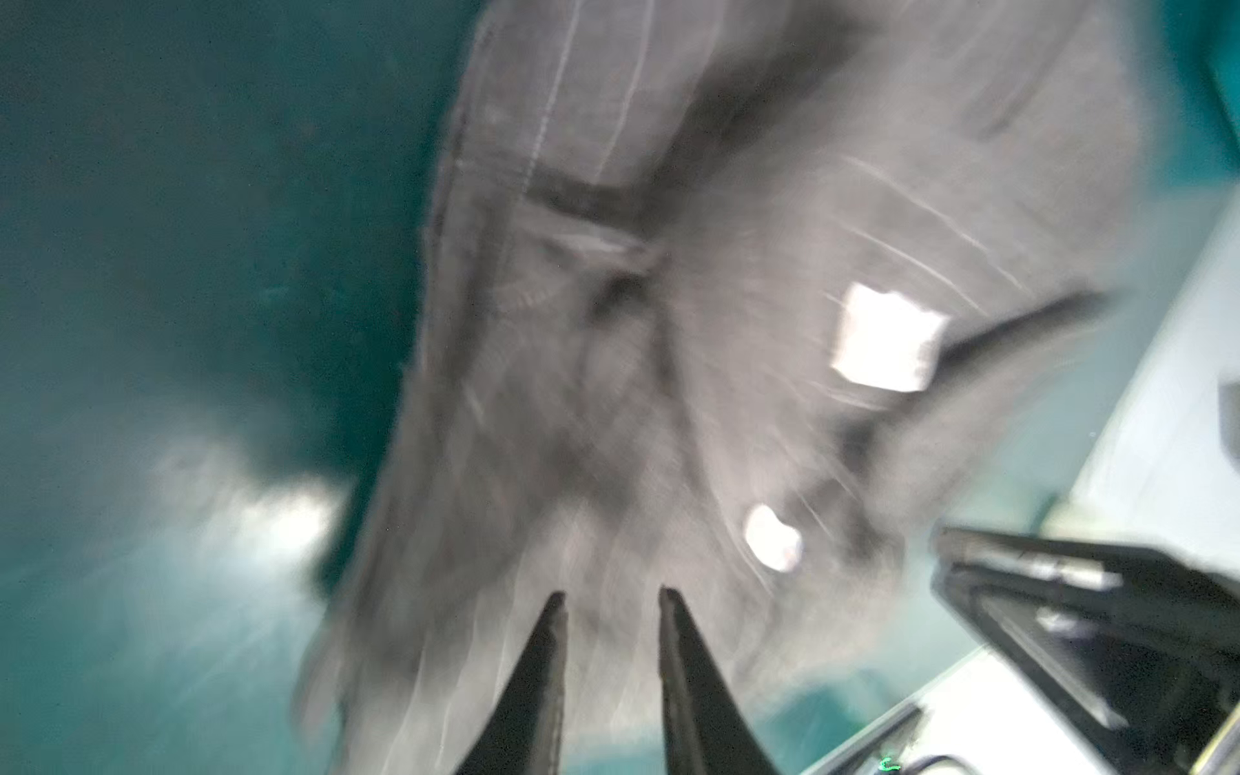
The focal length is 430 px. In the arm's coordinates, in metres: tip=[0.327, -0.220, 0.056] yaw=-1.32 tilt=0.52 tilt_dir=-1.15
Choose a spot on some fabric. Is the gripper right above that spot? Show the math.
Fabric: pixel (704, 163)
Going straight down, the gripper lands at: (548, 529)
Gap right in the image ≈ 0.034 m
Gap up in the image ≈ 0.087 m
Image right, in the arm's axes = (cos(yaw), sin(yaw)) = (cos(-1.32), sin(-1.32)) = (0.248, -0.969)
Image up, in the arm's axes = (-sin(yaw), cos(yaw)) = (0.969, 0.248)
Move = gap right · image right + gap up · image up = 0.034 · (0.248, -0.969) + 0.087 · (0.969, 0.248) = (0.093, -0.011) m
Goal = tip + move = (0.327, -0.220) + (0.093, -0.011) = (0.420, -0.231) m
Distance to move = √(0.093² + (-0.011)²) = 0.094 m
Lined up (within 0.02 m)? 0.094 ≥ 0.02, so no
